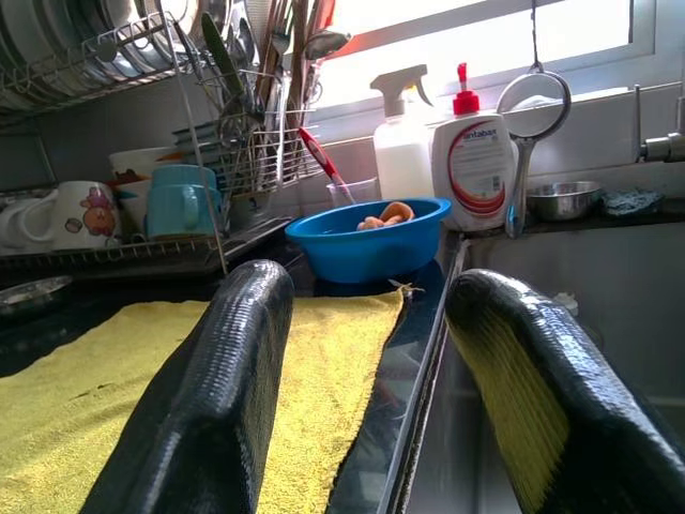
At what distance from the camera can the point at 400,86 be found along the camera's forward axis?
532 mm

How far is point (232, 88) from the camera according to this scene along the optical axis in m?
0.446

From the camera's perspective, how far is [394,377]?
239 mm

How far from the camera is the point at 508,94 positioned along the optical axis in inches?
20.22

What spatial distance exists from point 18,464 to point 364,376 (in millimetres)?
183

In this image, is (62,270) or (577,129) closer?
(577,129)

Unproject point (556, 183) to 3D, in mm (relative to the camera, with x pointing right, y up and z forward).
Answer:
(259, 82, 524)

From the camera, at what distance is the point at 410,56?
564mm

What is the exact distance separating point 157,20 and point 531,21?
430mm

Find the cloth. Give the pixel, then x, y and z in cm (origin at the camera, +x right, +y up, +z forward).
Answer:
(107,363), at (-18.0, -8.5, 31.9)

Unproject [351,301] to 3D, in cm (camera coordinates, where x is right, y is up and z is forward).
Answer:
(0.5, -4.2, 35.2)

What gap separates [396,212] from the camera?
47.1 centimetres

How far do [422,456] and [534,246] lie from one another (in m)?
0.370

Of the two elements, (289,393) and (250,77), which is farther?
(250,77)

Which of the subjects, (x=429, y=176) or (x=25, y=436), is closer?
(x=25, y=436)

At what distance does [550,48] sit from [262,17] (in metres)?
0.350

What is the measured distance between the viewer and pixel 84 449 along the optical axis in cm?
21.8

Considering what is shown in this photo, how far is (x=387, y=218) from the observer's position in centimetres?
47.7
